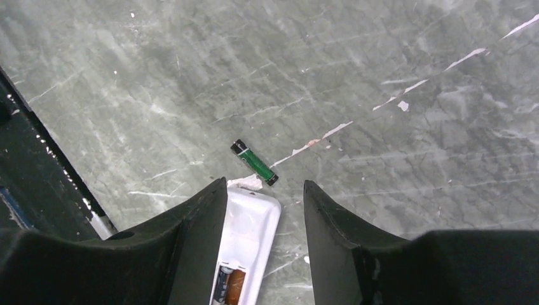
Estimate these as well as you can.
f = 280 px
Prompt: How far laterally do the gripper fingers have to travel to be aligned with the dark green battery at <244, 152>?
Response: 1.7 cm left.

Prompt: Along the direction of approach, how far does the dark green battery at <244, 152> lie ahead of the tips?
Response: Roughly 5.3 cm.

